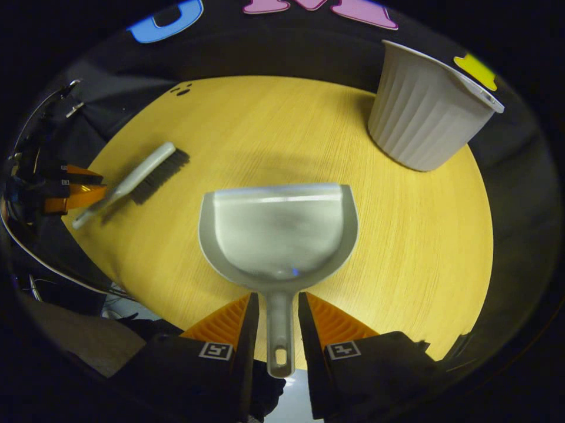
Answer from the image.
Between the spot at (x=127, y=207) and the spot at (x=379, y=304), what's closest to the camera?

spot at (x=379, y=304)

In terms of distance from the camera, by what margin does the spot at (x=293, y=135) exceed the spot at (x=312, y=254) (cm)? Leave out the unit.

12.0

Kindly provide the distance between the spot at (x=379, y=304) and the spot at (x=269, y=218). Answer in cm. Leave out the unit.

21.7

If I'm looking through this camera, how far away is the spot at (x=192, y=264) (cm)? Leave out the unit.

25.3

